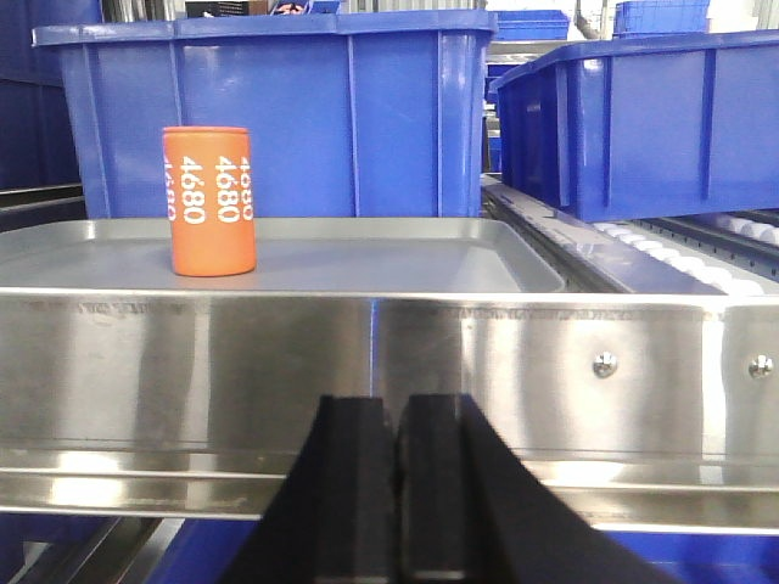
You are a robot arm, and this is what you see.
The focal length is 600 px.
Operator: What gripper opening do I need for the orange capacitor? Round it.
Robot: Around 5 cm
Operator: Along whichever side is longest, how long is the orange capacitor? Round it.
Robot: Around 8 cm
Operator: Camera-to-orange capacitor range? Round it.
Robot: Around 33 cm
